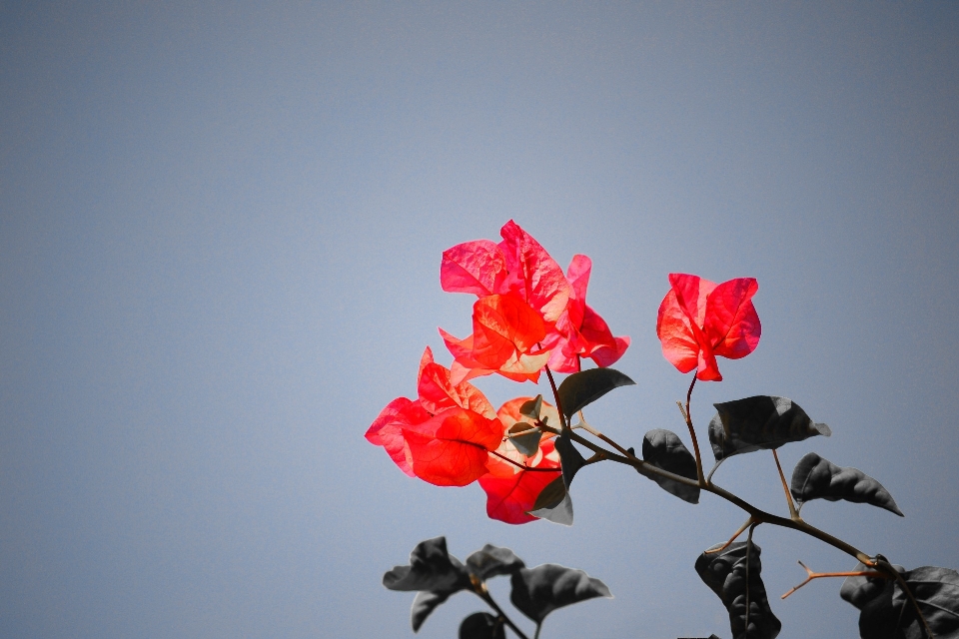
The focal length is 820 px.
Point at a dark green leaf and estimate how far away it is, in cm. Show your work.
Location: (759, 425)
Endpoints: (709, 430), (828, 426)
Size in pixels = √((828 − 709)² + (430 − 426)²) = 119 px
Actual size ≈ 4.1 cm
Depth = focal length × actual size / size in pixels = 820 × 4.1 / 119 = 28.3 cm
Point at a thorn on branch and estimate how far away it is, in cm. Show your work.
Location: (833, 574)
Endpoints: (780, 597), (888, 575)
Size in pixels = √((888 − 780)² + (597 − 575)²) = 110 px
Actual size ≈ 3.7 cm
Depth = focal length × actual size / size in pixels = 820 × 3.7 / 110 = 27.6 cm
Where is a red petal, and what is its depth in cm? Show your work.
Location: (532, 273)
Endpoints: (503, 225), (558, 317)
Size in pixels = √((558 − 503)² + (317 − 225)²) = 107 px
Actual size ≈ 4.1 cm
Depth = focal length × actual size / size in pixels = 820 × 4.1 / 107 = 31.4 cm
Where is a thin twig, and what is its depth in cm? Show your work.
Location: (693, 433)
Endpoints: (692, 374), (700, 486)
Size in pixels = √((700 − 692)² + (486 − 374)²) = 112 px
Actual size ≈ 3.8 cm
Depth = focal length × actual size / size in pixels = 820 × 3.8 / 112 = 27.8 cm
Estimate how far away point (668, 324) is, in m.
0.33
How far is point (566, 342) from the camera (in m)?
0.32
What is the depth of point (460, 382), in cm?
30.0
